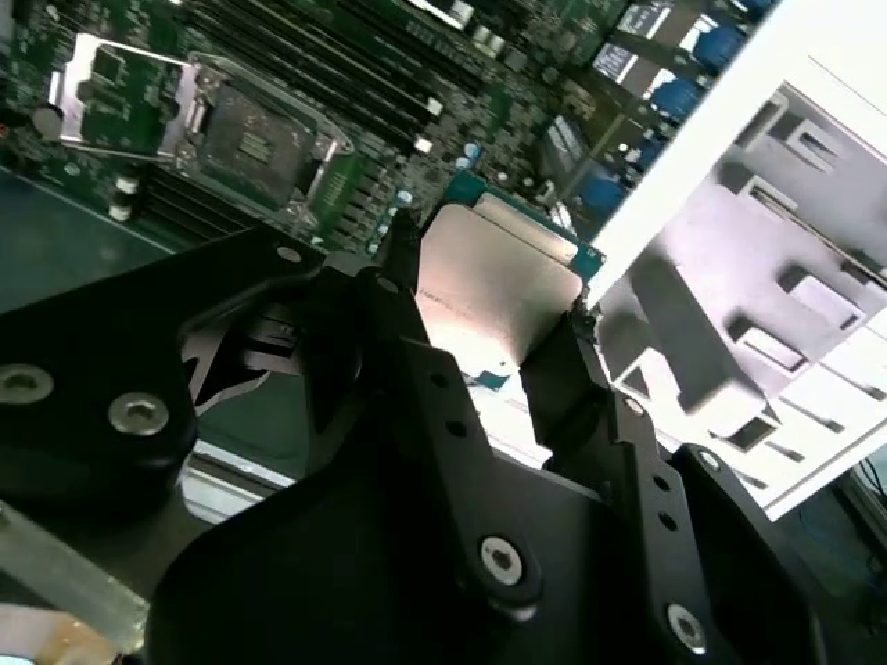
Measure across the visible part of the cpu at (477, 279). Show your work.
True size: about 4.1 cm
Edges: (422, 249), (555, 323)
Size in the image = sqrt((555 - 422)^2 + (323 - 249)^2) = 152 px
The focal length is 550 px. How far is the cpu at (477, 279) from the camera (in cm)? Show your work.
Depth = focal length * true size / size in the image = 550 * 4.1 / 152 = 14.8 cm
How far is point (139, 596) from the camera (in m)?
0.06
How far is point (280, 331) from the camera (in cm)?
10.3
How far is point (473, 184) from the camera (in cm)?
14.1
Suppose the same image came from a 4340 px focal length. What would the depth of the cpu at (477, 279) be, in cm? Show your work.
Depth = focal length * true size / size in the image = 4340 * 4.1 / 152 = 117.1 cm
